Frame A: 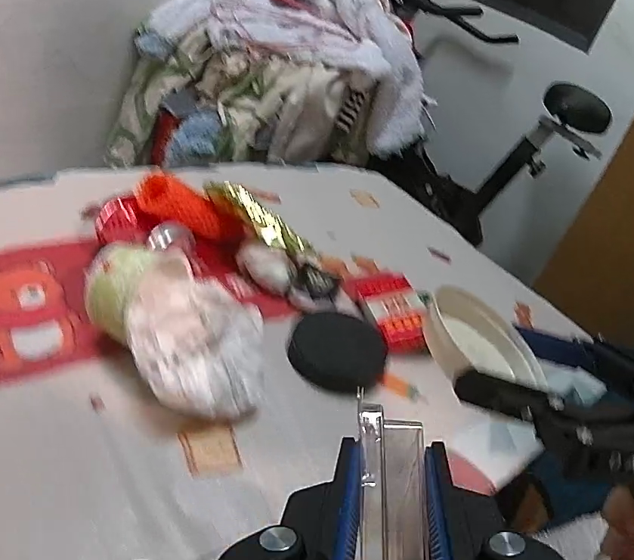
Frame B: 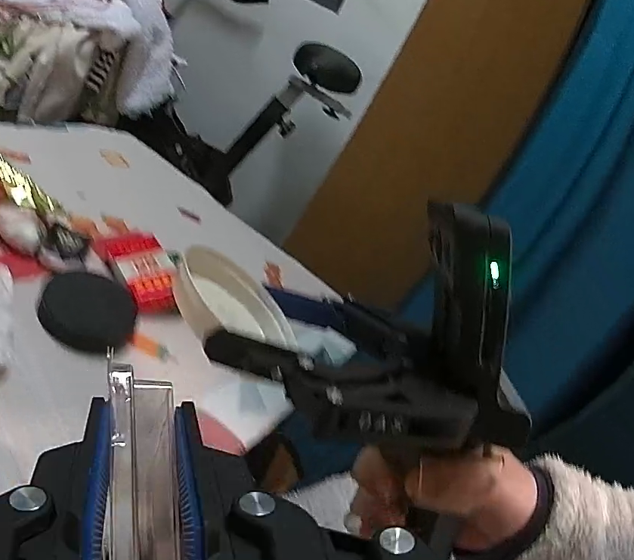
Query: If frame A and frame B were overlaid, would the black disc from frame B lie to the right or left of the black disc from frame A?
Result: left
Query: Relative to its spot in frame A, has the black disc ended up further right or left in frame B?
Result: left
